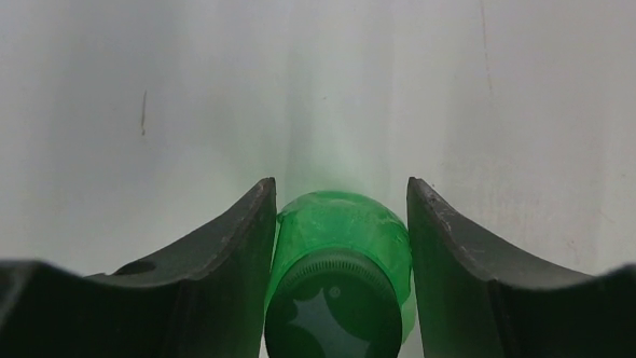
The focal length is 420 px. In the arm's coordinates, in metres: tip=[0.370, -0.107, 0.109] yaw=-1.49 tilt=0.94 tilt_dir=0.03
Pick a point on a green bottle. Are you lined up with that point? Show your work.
Green bottle: pixel (341, 302)
Going straight down, the gripper lands at: (335, 181)
Offset right in the picture ≈ -0.002 m
Offset up in the picture ≈ -0.025 m
Picture right, in the arm's axes = (cos(yaw), sin(yaw)) = (cos(-1.49), sin(-1.49)) = (0.081, -0.997)
Picture up, in the arm's axes = (-sin(yaw), cos(yaw)) = (0.997, 0.081)
Move = offset right × picture right + offset up × picture up = -0.002 × (0.081, -0.997) + (-0.025) × (0.997, 0.081) = (-0.025, 0.000) m
Target = tip + move = (0.370, -0.107) + (-0.025, 0.000) = (0.345, -0.107) m
Length of the move = √((-0.025)² + 0.000²) = 0.025 m
Lined up (within 0.02 m)? 0.025 ≥ 0.02, so no
